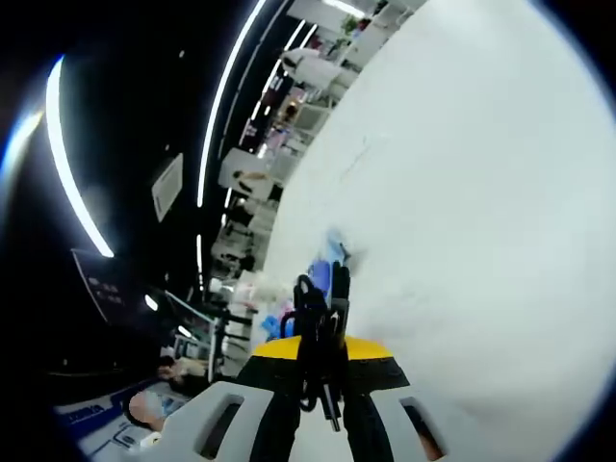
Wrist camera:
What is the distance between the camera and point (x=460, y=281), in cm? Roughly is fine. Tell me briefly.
Somewhere near 12 cm.
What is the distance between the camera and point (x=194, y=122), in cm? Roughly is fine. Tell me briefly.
Somewhere near 287 cm.
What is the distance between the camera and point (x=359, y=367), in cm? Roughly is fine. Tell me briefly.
Somewhere near 7 cm.
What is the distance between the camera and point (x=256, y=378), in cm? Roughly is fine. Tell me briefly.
Somewhere near 6 cm.
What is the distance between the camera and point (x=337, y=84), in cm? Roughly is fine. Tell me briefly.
Somewhere near 200 cm.
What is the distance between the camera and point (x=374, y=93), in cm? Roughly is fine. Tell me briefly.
Somewhere near 40 cm.
